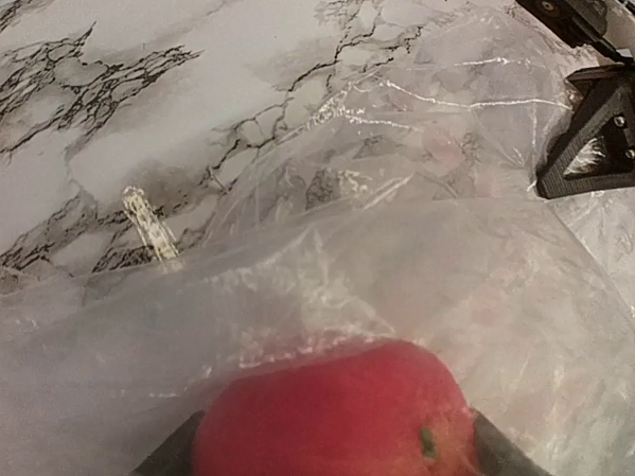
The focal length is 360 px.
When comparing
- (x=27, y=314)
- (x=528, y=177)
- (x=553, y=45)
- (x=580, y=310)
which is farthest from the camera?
(x=553, y=45)

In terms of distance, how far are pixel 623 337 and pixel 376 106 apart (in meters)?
0.275

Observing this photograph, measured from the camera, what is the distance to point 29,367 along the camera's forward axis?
0.300 feet

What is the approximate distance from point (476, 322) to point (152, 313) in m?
0.145

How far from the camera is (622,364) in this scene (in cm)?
20.8

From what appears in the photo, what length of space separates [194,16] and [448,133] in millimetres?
149

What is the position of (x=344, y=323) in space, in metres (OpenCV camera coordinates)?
(0.010, 0.033, 0.136)

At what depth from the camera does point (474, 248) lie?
0.559 feet

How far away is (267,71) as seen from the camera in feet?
0.504

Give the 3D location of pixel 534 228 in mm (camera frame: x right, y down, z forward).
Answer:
(134, -6, 193)

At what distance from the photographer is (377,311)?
143mm

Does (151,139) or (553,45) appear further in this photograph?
(553,45)

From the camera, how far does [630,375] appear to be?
211 millimetres

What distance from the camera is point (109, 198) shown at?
11.7cm

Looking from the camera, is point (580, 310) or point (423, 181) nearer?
point (423, 181)

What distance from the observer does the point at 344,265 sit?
0.143 m

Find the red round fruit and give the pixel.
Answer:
[330, 423]

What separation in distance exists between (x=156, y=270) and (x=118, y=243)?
18mm
